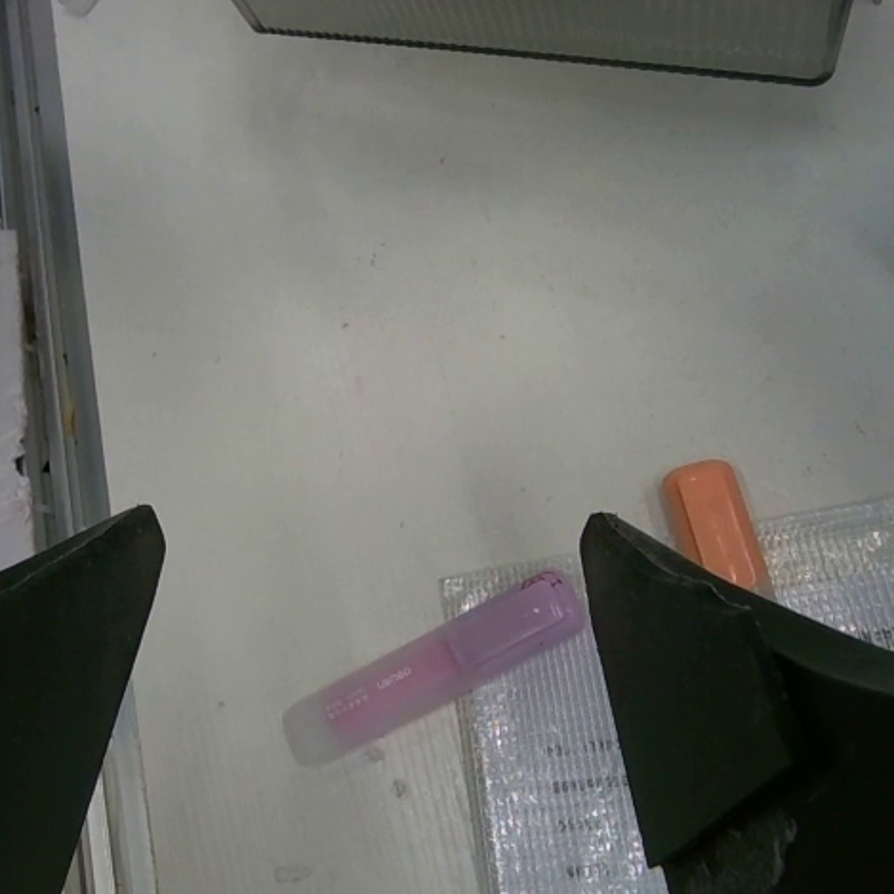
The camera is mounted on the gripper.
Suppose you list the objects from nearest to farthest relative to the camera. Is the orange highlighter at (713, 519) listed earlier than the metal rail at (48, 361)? yes
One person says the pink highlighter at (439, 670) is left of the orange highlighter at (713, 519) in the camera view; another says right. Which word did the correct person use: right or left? left
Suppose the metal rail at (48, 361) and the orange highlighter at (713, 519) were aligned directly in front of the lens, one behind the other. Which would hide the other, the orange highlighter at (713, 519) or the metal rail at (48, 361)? the orange highlighter
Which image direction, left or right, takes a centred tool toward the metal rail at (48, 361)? left
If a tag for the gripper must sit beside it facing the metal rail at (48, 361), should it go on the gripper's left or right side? left
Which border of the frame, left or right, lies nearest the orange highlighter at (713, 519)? right
